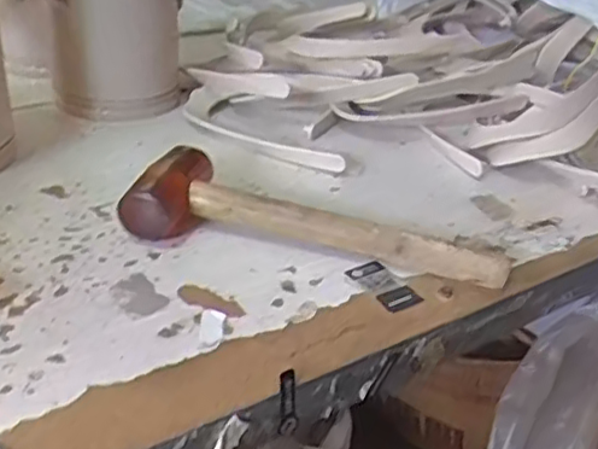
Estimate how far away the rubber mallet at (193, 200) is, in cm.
56.3
